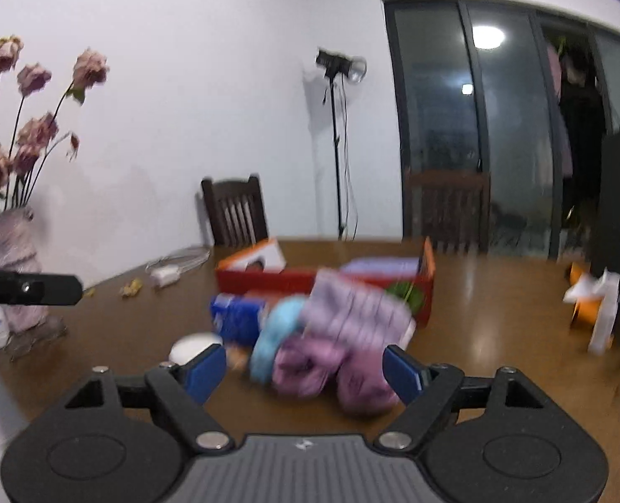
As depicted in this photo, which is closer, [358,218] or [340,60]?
[340,60]

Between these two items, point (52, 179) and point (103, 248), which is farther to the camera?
point (103, 248)

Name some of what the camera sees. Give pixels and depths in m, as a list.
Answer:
- light blue plush (273,338): 0.289 m
- red cardboard box (280,278): 0.446 m
- blue box (238,318): 0.366 m

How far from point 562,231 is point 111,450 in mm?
2685

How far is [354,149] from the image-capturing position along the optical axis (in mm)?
2028

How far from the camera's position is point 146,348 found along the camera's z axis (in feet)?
1.23

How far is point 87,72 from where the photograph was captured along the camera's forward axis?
0.39m

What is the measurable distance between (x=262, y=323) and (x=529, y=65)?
8.080 feet

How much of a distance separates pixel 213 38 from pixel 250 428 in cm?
140.3

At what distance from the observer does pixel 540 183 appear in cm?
171.4

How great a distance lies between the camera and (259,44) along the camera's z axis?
4.544 feet

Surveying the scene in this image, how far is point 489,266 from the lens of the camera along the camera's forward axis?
61.6 centimetres

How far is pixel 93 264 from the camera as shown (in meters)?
0.69

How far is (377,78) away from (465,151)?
781 mm

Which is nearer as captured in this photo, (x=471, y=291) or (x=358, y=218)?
(x=471, y=291)

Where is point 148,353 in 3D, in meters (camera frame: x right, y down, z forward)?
(-0.216, 0.134, 0.359)

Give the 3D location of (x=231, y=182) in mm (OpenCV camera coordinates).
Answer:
(-315, -282, 1213)

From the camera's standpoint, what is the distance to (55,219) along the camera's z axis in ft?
1.86
